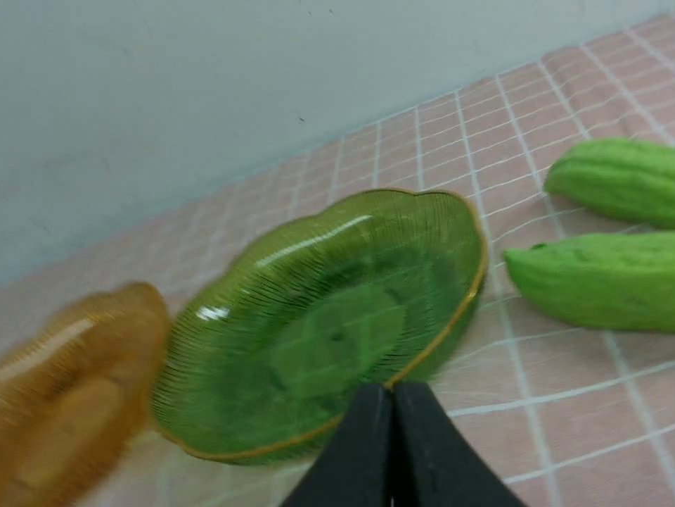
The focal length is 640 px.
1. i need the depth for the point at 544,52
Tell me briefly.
About 68.9 cm.
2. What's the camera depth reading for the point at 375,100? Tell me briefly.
Depth: 75.4 cm.
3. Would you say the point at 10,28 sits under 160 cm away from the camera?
Yep
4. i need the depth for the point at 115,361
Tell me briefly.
Depth: 41.4 cm.
